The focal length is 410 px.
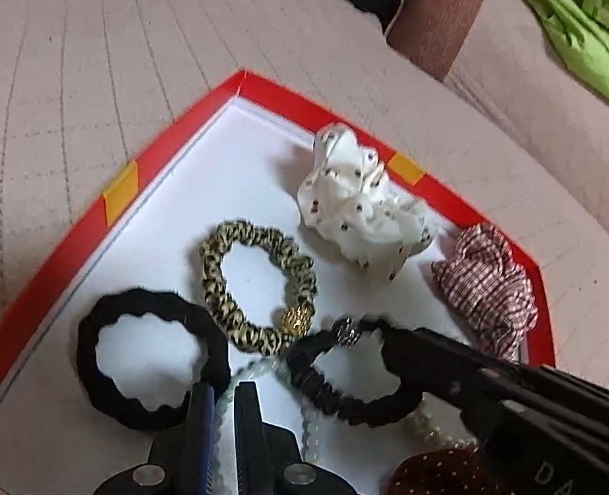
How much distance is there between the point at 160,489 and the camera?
0.213ft

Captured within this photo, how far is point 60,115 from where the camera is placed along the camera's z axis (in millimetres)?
198

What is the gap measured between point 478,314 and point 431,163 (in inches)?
6.70

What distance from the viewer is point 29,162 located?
0.17 metres

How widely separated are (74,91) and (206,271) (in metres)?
0.16

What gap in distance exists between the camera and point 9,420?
0.327 ft

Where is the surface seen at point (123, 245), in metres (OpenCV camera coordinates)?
(-0.075, -0.002, 0.157)

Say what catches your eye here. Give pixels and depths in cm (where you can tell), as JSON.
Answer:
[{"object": "pale green beaded bracelet", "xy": [298, 430]}, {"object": "leopard-print hair tie", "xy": [258, 285]}, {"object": "thick black hair tie", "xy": [97, 357]}, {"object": "red-rimmed tray", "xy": [18, 350], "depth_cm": 10.9}]

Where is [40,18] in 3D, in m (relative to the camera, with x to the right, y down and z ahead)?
(-0.215, -0.212, 0.258)

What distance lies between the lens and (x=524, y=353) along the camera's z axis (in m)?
0.24

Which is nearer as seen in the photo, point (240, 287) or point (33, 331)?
point (33, 331)

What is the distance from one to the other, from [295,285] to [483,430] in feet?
0.34

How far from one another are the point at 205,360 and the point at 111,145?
0.433ft

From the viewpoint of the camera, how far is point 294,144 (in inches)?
10.02

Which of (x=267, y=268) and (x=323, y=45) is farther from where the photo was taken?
(x=323, y=45)

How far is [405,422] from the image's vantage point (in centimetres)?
16.9

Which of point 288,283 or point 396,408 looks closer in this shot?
point 396,408

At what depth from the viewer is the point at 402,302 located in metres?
0.21
